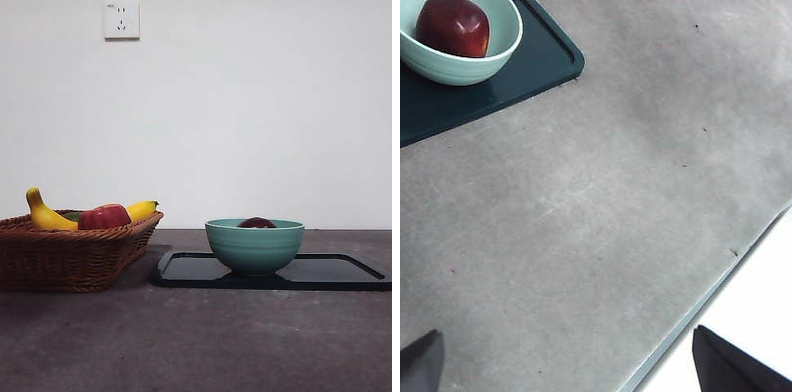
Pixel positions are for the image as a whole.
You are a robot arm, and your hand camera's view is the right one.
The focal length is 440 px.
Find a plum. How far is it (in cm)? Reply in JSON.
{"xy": [453, 26], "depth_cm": 36.3}
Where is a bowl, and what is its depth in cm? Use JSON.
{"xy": [452, 61], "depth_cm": 34.4}
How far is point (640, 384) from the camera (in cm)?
34.3
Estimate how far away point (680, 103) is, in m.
0.527
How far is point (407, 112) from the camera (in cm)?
37.2
